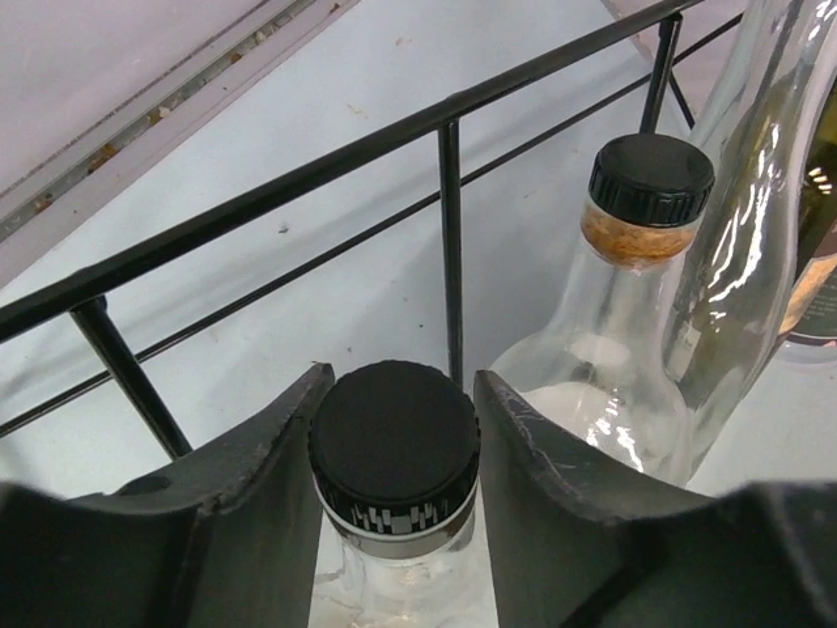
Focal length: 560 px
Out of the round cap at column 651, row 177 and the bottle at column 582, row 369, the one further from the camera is the bottle.
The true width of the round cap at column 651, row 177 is 0.027 metres.
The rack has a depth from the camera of 0.090 metres.
